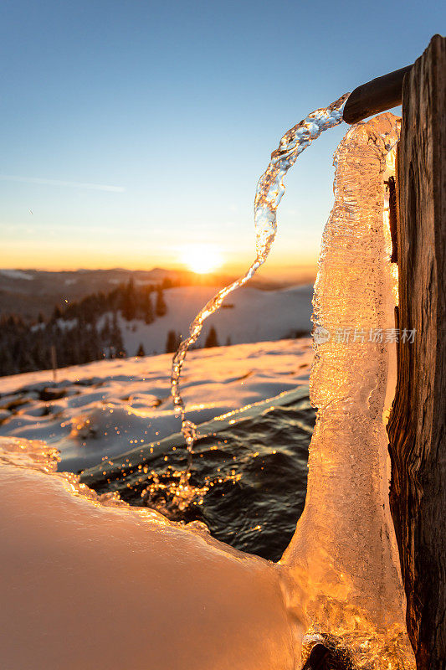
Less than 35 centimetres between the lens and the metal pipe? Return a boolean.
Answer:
false
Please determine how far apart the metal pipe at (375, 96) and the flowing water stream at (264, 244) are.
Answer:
The direct distance between the metal pipe at (375, 96) and the flowing water stream at (264, 244) works out to 25.0 centimetres.
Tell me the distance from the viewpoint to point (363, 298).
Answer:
Point (363, 298) has a depth from the camera of 52.0 centimetres.
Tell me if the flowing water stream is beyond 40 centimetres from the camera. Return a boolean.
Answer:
true
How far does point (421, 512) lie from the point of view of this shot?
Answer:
From the look of it, point (421, 512) is 41.6 centimetres from the camera.
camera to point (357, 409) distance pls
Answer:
The distance between the lens and point (357, 409) is 52.6 centimetres.
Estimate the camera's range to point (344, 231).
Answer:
The camera's distance to point (344, 231) comes out to 52.8 centimetres.
